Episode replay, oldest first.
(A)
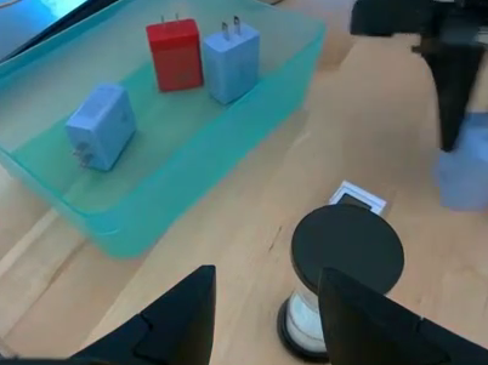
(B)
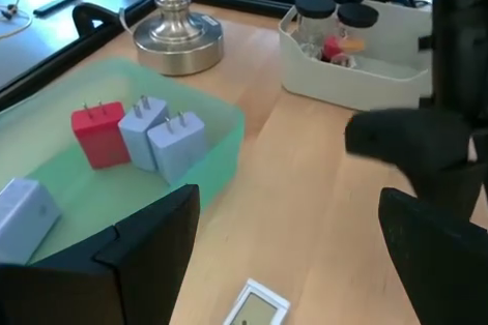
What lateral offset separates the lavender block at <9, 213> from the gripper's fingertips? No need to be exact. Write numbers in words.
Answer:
Left: nineteen centimetres
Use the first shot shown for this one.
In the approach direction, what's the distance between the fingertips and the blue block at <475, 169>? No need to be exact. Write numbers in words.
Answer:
Sixteen centimetres
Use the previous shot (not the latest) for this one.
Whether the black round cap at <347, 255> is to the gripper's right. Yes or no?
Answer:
Yes
